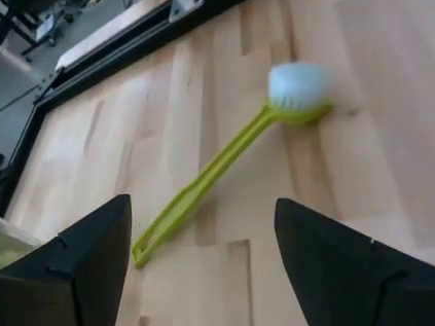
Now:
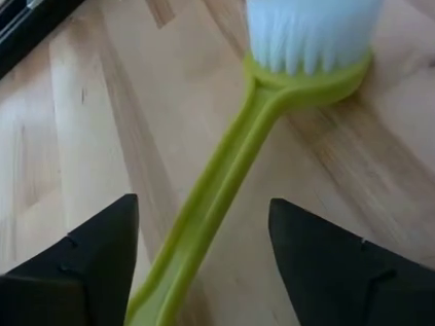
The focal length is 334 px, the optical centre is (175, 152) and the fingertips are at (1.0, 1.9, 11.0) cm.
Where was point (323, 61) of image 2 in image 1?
[293, 105]
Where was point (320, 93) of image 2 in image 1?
[290, 118]
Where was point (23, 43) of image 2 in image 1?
[160, 41]
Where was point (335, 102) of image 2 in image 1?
[302, 122]
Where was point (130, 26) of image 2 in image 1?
[226, 49]
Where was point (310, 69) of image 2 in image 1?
[287, 107]
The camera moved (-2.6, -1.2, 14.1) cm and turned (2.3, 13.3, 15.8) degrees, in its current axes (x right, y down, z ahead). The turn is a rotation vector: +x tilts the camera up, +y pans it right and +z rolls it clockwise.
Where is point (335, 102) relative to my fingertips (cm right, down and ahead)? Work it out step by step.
Match in image 1: (302, 122)
Lens distortion: small
With the camera's turn undone = (302, 122) rotated by (-2.3, -13.3, -15.8) degrees = (209, 115)
Shift in x = 209 - 335 = -126 px
Pixels from centre = 209 - 175 = 34 px
Depth = (focal length * move right - pixels from centre * move ahead) / shift = (334 * (-2.6) - 34 * 14.1) / (-126) = (-868.4 - 479.4) / (-126) = -1347.8 / (-126) = 10.7 cm
Right of the camera = (x - centre x) * depth / focal length = (335 - 175) * 10.7 / 334 = 5.1 cm
Down from the camera = (y - centre y) * depth / focal length = (102 - 152) * 10.7 / 334 = -1.6 cm
Offset = (right, down, depth) - fingertips = (5.1, -1.6, 10.7) - (1.0, 1.9, 11.0) = (4.1, -3.5, -0.3) cm
Between the fingers? no
